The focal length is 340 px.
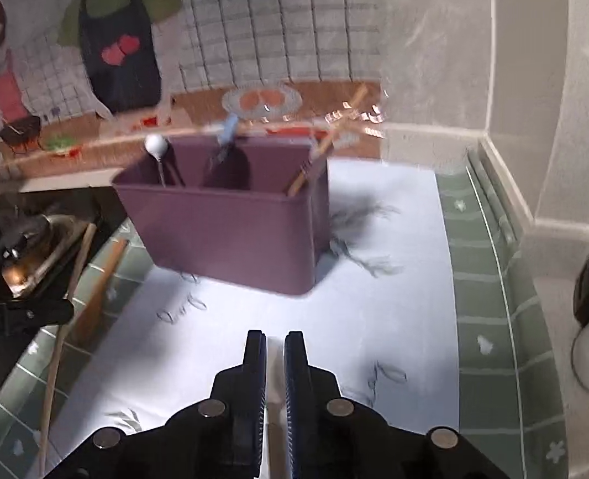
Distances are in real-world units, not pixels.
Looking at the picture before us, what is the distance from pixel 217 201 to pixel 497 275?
25.4 centimetres

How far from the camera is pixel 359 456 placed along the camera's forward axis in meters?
0.06

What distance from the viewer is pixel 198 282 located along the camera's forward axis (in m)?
0.32

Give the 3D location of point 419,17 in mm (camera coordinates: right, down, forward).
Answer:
(154, -269, 329)

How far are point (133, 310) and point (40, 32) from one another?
577 millimetres

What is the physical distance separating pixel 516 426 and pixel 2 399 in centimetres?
43.5

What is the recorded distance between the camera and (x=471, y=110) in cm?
38.5

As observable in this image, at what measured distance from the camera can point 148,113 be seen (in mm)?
502

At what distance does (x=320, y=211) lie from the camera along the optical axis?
28.0 centimetres

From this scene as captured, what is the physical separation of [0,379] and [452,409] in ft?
1.33

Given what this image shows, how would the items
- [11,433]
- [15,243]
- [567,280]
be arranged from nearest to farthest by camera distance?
1. [11,433]
2. [567,280]
3. [15,243]

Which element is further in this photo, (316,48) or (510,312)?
(316,48)

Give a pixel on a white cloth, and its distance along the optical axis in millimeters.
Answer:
[332, 298], 285 millimeters

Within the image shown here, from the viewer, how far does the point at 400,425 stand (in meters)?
0.19

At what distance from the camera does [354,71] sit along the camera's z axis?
397 mm

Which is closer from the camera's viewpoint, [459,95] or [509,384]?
[509,384]

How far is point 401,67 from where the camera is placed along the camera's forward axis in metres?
0.38

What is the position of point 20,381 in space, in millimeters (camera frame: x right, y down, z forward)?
(-261, 134, 225)
